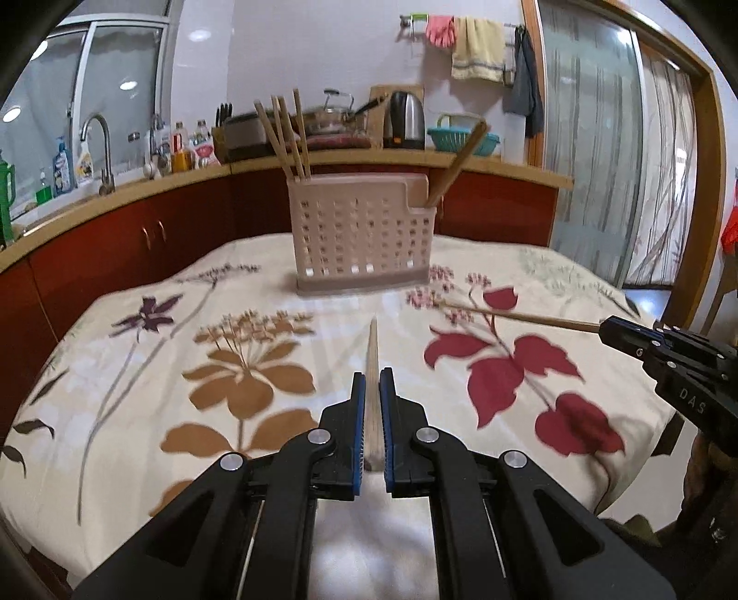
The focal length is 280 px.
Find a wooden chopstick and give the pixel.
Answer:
(372,360)

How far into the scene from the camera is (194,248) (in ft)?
2.603

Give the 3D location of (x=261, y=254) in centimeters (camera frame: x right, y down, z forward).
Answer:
(-22.4, -11.5, 54.1)

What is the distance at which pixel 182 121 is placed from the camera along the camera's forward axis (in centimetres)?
100.2

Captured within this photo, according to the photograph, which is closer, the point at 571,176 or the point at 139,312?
the point at 139,312

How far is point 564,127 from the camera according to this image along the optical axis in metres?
1.028

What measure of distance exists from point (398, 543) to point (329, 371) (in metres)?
0.157

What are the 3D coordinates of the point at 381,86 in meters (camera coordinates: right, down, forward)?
(0.048, -1.049, 1.018)

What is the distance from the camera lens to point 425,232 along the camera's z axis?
0.354 m

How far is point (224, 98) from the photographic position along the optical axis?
3.934 feet

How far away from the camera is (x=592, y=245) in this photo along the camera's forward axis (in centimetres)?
128.7

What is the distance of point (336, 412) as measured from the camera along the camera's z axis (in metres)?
0.091

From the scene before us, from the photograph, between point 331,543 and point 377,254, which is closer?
point 331,543

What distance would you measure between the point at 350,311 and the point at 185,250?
73.9cm

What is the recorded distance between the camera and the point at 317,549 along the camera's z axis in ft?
0.371

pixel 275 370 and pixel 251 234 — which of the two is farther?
pixel 251 234

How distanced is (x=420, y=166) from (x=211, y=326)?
660 mm

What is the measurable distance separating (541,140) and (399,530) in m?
1.389

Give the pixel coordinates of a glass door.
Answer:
(595, 153)

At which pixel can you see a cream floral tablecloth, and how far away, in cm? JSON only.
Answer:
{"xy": [258, 369], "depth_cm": 24.0}

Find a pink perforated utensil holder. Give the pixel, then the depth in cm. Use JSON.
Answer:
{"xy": [361, 240], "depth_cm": 33.4}
